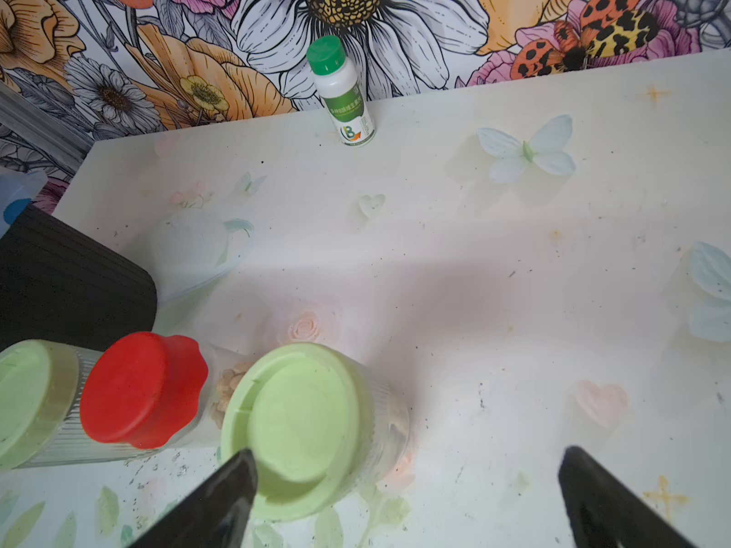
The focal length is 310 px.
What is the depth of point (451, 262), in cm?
31.9
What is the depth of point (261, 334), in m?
0.339
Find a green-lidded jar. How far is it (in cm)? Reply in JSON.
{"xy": [335, 73], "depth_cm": 33.3}
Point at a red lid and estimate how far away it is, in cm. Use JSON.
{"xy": [140, 398], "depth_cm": 18.9}
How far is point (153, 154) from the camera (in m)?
0.512
